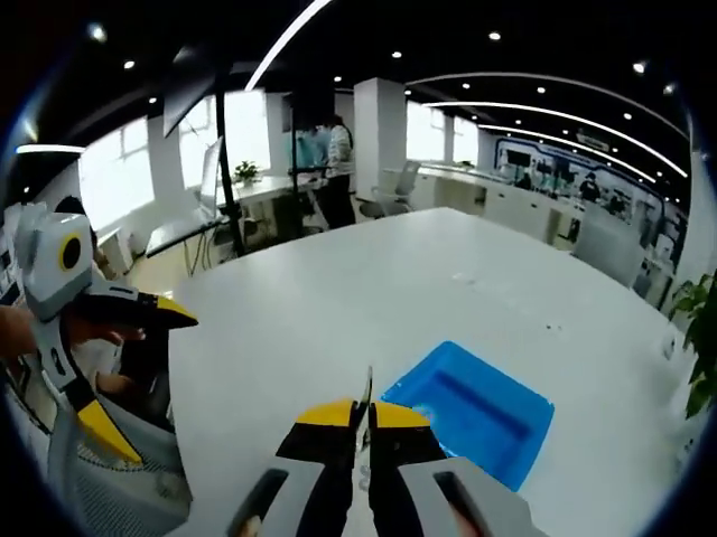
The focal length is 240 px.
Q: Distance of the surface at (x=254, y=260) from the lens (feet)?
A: 2.0 feet
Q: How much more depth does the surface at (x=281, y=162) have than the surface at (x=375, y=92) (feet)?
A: 3.9 feet
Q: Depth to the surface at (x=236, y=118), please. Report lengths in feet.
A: 9.2 feet
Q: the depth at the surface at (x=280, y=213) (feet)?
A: 7.4 feet
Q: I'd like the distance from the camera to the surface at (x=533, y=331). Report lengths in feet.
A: 1.1 feet
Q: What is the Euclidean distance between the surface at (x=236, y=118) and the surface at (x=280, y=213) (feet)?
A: 8.0 feet
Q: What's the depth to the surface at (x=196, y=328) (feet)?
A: 1.2 feet
